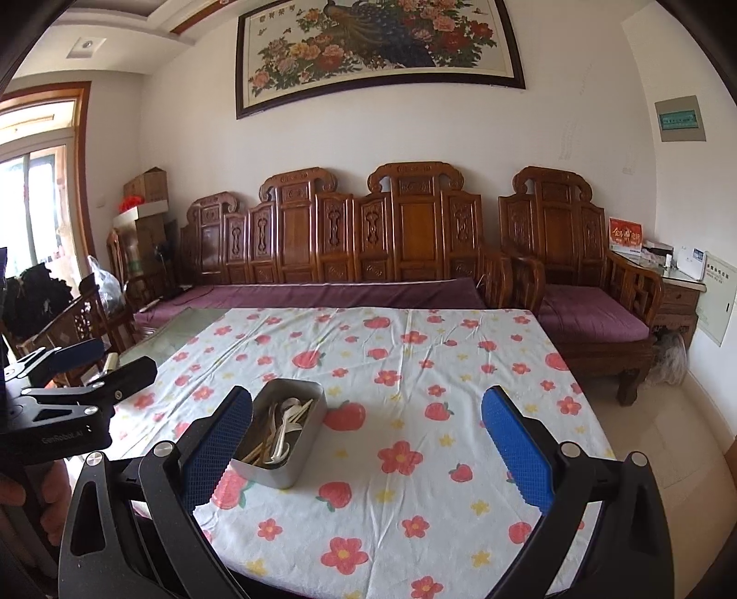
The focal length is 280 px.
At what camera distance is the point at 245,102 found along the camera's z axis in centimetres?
137.8

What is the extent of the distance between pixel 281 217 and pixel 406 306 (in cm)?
96.7

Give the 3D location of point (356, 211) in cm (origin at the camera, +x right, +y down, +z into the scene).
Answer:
(-5.6, -54.7, 149.9)

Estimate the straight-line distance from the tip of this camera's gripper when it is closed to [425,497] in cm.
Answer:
30.9

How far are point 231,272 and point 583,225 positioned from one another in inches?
87.26

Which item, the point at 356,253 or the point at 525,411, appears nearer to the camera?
the point at 525,411

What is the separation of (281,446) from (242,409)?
34.2 cm

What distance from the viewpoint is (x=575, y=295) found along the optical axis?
3.647ft

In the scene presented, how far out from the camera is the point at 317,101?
1.34 metres

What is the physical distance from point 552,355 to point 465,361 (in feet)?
0.78

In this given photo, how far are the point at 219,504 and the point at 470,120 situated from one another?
1793mm

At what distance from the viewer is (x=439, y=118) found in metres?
1.26

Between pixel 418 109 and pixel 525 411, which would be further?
pixel 418 109

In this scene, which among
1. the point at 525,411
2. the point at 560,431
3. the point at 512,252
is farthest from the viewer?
the point at 512,252

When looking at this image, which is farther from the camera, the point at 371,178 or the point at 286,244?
the point at 286,244

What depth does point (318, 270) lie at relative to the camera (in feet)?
5.28

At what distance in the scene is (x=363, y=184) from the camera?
4.907 feet

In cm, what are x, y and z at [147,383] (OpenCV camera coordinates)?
(-13.5, 4.4, 13.2)

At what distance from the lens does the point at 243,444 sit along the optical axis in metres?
0.43

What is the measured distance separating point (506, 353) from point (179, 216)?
2.35 metres

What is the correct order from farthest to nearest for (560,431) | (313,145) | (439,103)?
1. (313,145)
2. (439,103)
3. (560,431)

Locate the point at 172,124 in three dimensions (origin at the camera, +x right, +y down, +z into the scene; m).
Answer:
(-1.597, -1.531, 1.527)

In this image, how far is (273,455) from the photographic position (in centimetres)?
37.7

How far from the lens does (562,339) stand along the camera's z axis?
2.789 feet

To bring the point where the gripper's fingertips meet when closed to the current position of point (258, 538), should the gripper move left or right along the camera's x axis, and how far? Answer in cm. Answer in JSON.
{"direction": "left", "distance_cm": 14.7}

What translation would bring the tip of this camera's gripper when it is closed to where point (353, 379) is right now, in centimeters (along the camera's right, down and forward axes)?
(-3.1, 11.1, 47.0)

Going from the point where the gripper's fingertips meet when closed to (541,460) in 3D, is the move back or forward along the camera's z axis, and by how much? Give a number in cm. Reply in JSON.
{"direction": "back", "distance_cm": 6.2}
